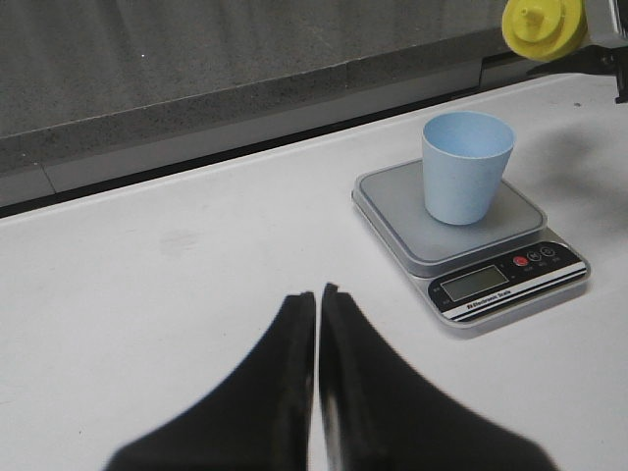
How broad is the cup at 467,144? -> 6.6 centimetres
Let me know the depth of the cup at 467,144. -> 44.7 centimetres
please estimate depth for the scale at 489,269 -> 42.4 centimetres
how big is the cup at 467,144 lengthwise -> 10.0 centimetres
